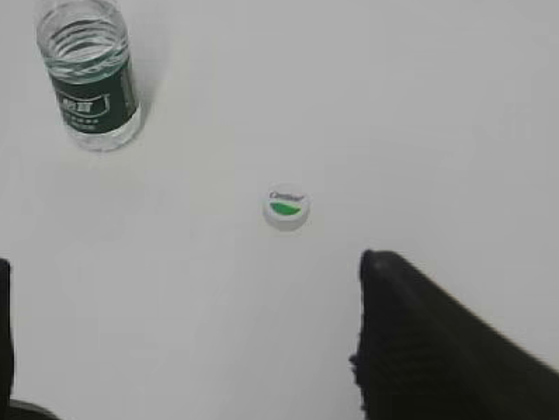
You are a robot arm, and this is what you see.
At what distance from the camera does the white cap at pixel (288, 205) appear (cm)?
47.8 centimetres
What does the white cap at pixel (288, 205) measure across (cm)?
3.1 centimetres
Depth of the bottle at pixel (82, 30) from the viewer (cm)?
44.7 centimetres
